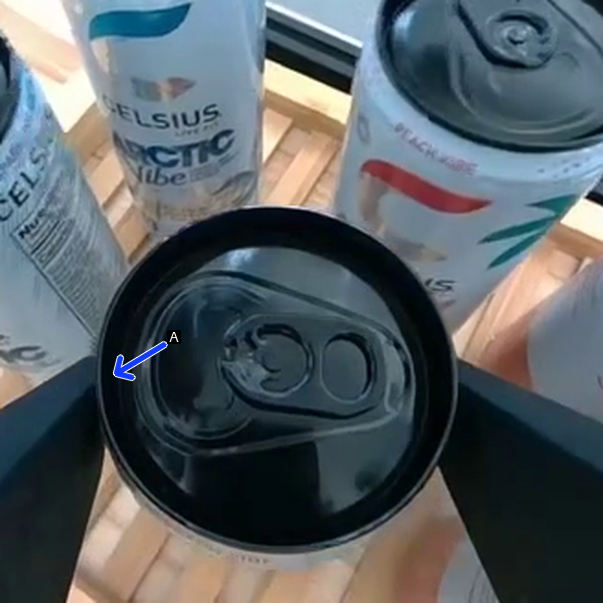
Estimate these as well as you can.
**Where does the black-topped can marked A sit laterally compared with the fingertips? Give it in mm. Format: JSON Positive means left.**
{"left_mm": 27}

